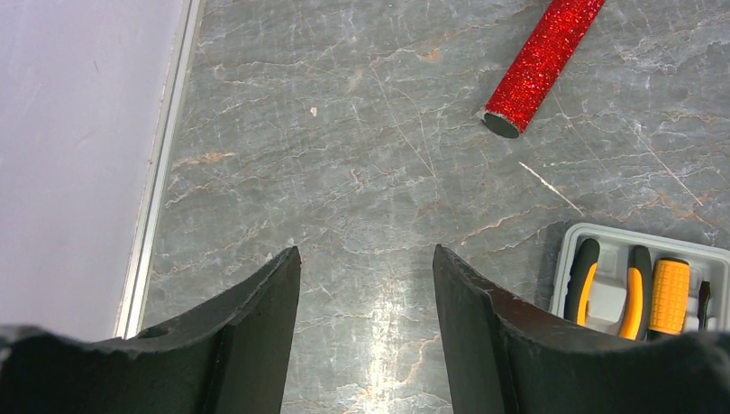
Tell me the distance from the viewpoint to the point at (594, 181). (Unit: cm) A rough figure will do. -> 32 centimeters.
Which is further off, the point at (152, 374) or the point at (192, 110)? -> The point at (192, 110).
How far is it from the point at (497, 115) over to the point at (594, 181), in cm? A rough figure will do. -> 10 centimeters.
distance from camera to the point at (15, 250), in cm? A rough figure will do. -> 33 centimeters.
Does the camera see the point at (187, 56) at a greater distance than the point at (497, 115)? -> Yes.
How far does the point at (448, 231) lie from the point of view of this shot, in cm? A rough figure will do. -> 34 centimeters.
